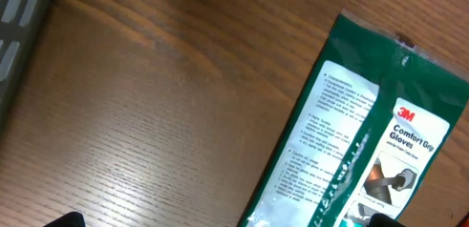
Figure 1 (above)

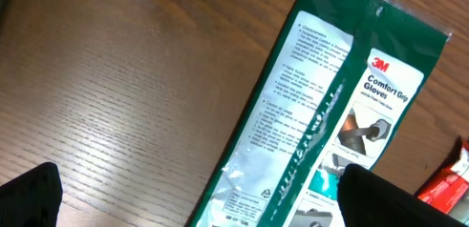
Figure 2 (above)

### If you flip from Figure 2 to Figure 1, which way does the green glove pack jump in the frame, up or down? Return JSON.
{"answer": "down"}

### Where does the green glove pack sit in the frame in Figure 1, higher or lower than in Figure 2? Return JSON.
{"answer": "lower"}

